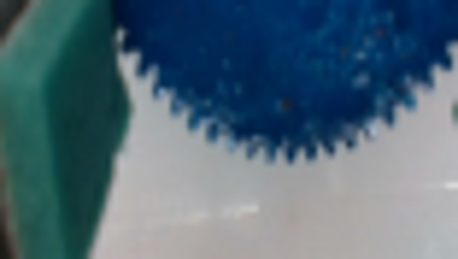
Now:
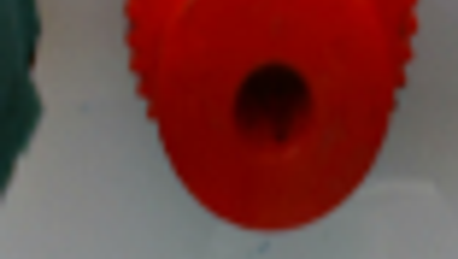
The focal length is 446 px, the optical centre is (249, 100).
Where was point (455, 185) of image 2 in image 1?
out of view
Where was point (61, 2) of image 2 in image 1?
out of view
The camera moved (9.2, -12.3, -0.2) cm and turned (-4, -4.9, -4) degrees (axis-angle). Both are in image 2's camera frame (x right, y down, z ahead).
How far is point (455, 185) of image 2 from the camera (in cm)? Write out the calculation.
Match in image 1: out of view, so can't triangulate
Depth by eye ≈ 25.7 cm
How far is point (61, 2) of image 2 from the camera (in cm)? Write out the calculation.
Match in image 1: out of view, so can't triangulate
Depth by eye ≈ 22.0 cm
